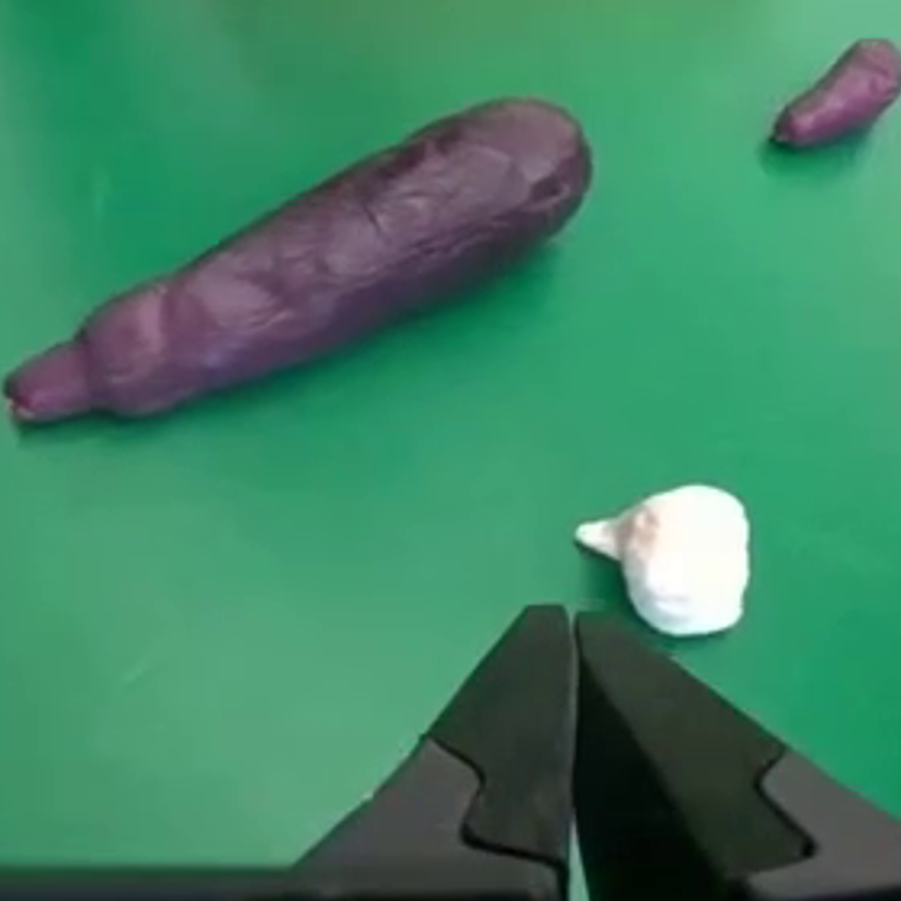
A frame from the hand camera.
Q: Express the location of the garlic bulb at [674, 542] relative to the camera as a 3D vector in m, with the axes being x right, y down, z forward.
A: (0.042, 0.017, 0.232)
